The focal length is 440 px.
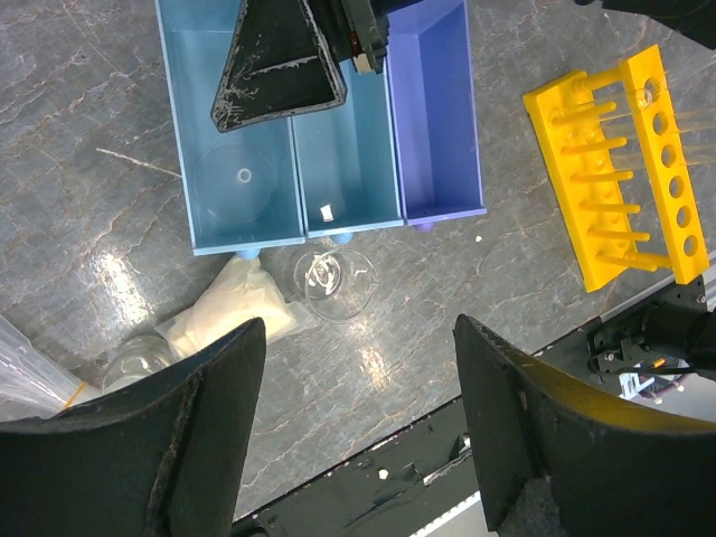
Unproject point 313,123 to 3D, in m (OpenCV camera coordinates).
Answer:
(-0.043, -0.125, 0.372)

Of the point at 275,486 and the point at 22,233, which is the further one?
the point at 275,486

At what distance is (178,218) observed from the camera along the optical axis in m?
0.346

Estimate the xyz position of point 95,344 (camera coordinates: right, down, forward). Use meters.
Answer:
(-0.207, 0.057, 0.335)

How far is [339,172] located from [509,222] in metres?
0.193

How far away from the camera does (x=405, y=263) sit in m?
0.423

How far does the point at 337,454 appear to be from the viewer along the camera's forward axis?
0.422m

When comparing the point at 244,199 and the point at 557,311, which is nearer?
the point at 244,199

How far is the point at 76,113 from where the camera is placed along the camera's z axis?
31.3 cm

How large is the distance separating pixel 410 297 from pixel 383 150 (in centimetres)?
15.0

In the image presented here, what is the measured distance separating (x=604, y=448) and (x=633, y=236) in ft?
1.478

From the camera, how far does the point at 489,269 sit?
0.458m

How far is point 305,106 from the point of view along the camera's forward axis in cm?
22.3

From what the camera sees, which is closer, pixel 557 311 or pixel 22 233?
pixel 22 233

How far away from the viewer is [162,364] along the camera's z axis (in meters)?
0.342

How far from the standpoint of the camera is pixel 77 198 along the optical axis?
31.9 cm

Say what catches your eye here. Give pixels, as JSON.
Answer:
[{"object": "round glass flask", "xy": [140, 363]}, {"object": "small clear beaker", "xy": [333, 279]}]

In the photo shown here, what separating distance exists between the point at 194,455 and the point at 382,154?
294mm
